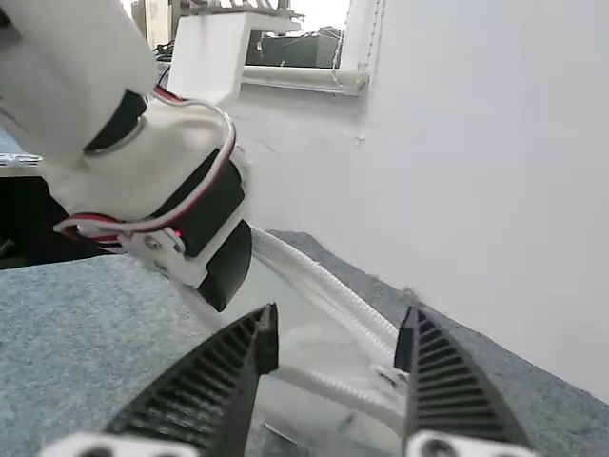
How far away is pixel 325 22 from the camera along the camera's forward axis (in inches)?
23.63

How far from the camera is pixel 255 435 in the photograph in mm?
306

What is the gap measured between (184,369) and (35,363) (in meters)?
0.342

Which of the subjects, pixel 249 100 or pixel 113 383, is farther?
pixel 249 100

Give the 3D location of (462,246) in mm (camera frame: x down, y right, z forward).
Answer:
(20, 172, 494)

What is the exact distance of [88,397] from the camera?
332 millimetres

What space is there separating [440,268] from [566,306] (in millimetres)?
140

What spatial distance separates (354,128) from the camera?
1.919ft

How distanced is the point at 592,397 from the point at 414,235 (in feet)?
0.801

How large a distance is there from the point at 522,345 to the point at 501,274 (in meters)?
0.077

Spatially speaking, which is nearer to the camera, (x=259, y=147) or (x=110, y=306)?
(x=110, y=306)

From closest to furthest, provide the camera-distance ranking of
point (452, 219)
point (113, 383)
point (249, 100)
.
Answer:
point (113, 383), point (452, 219), point (249, 100)

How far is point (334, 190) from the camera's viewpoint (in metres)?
0.633

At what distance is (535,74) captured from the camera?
408 millimetres

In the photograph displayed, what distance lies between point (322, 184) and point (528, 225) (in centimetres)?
30.3

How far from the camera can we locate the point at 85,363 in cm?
36.7

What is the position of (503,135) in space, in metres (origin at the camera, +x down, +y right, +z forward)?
(-0.095, 0.195, 0.440)

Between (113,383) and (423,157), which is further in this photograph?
(423,157)

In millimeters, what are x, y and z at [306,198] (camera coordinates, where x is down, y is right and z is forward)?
(-49, -10, 681)

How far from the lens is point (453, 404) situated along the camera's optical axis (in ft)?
0.294

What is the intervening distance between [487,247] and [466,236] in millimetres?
26

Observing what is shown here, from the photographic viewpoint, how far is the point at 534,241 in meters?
0.435

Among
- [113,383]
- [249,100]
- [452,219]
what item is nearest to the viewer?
[113,383]
